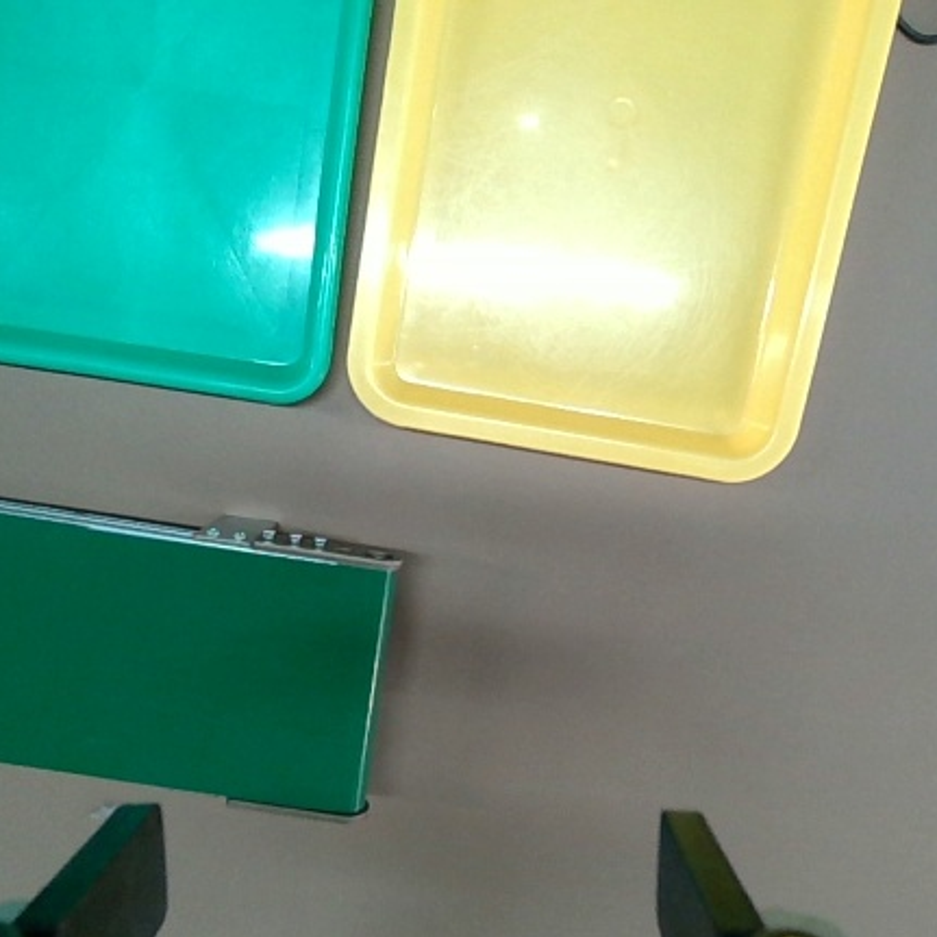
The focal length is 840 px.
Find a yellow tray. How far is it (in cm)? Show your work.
Location: (611, 196)
Edges: (371, 180), (839, 244)
Apparent size = sqrt((839 - 371)**2 + (244 - 180)**2) = 472 px
Physical size ~ 26.3 cm
Depth = focal length * physical size / apparent size = 840 * 26.3 / 472 = 46.8 cm
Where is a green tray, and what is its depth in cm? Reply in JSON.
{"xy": [129, 168], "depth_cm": 48.9}
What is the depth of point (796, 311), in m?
0.48
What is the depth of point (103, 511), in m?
0.53
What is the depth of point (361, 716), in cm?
48.4
